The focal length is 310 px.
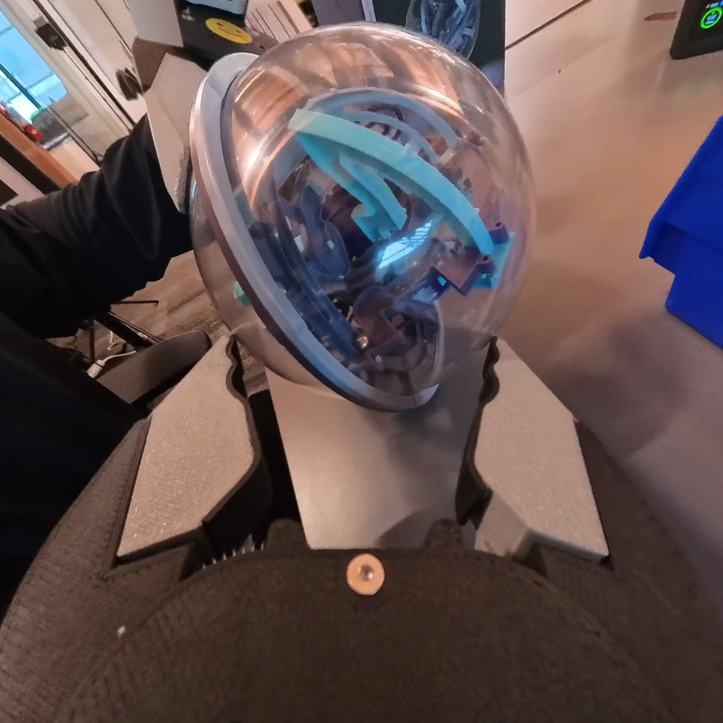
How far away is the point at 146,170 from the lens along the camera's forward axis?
257mm

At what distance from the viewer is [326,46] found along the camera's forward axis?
10.0cm

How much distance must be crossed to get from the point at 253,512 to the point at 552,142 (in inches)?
15.75

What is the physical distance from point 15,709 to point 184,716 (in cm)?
2.4

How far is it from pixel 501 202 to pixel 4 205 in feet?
2.260

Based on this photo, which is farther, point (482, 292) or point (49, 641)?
point (482, 292)

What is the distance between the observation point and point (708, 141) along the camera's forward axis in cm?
11.3

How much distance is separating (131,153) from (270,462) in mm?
285

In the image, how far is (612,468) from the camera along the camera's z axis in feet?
0.236

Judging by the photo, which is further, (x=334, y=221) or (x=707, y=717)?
(x=334, y=221)

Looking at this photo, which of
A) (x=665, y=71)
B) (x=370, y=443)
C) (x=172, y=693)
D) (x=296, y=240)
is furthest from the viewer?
(x=665, y=71)

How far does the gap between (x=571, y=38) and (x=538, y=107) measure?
18.9 centimetres

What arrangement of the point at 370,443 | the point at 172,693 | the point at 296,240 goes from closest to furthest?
the point at 172,693
the point at 296,240
the point at 370,443

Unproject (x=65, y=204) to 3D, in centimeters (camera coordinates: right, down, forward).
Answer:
(-27.4, -14.5, 29.1)

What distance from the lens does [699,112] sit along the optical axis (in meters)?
0.255

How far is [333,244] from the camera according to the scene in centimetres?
9.6

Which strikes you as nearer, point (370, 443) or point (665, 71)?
point (370, 443)

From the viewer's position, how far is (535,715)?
0.037 meters

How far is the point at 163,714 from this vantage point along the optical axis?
0.038 m

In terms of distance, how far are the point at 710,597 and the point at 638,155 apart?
0.306 meters

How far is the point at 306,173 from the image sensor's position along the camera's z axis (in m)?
0.093

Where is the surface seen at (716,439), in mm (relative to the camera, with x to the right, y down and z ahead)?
(155, 34, 135)

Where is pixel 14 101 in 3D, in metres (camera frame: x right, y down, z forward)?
(-4.311, -3.222, 3.910)
